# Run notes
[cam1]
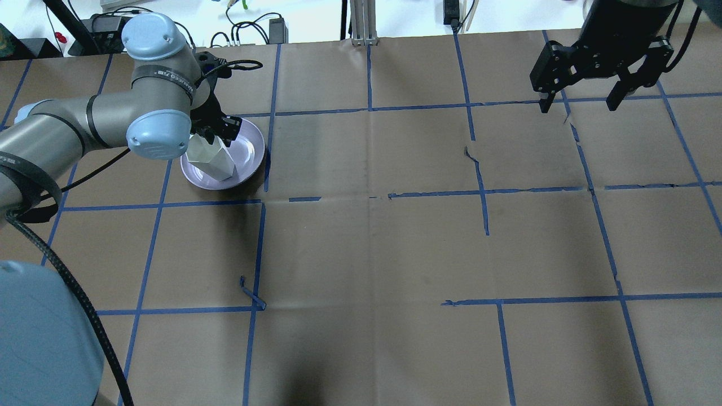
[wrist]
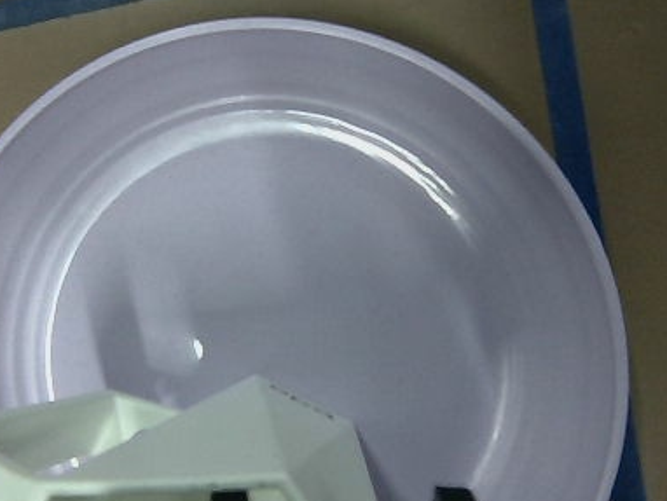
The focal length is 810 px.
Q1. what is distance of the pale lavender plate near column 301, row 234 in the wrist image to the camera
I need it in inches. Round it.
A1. The estimated depth of the pale lavender plate near column 301, row 234 in the wrist image from the camera is 9 inches.

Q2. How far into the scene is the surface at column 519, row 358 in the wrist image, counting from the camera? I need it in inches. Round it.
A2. Seen from the camera, the surface at column 519, row 358 in the wrist image lies at a depth of 9 inches.

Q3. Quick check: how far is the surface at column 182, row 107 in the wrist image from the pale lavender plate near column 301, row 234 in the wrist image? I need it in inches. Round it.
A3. Taking depth into account, the surface at column 182, row 107 in the wrist image and the pale lavender plate near column 301, row 234 in the wrist image are 2 inches apart.

